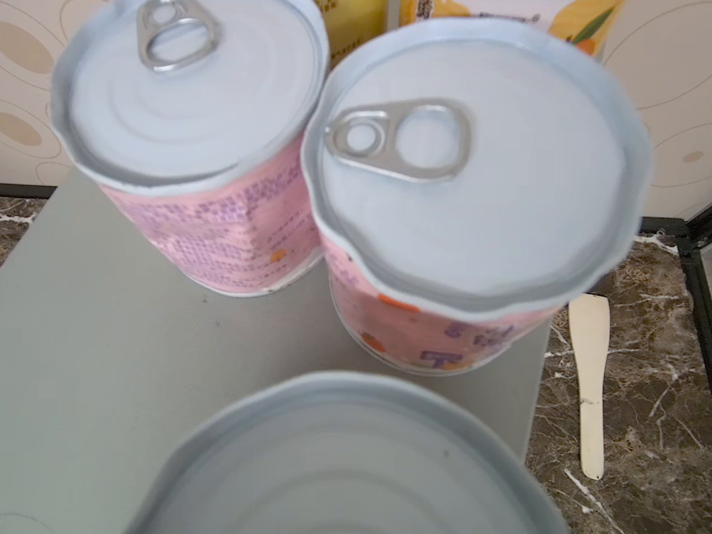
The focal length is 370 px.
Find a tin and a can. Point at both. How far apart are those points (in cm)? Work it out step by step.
Tin: at (565, 3), depth: about 10.1 cm
Can: at (184, 100), depth: about 9.7 cm
Gap in the image plane: about 10.5 cm
Depth gap = 10.1 - 9.7 = 0.4 cm
Total distance = sqrt(gap in the image plane^2 + depth gap^2) = sqrt(10.5^2 + 0.4^2) = 10.5 cm
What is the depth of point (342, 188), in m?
0.084
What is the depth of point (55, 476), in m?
0.125
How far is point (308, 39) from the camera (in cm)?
10.0
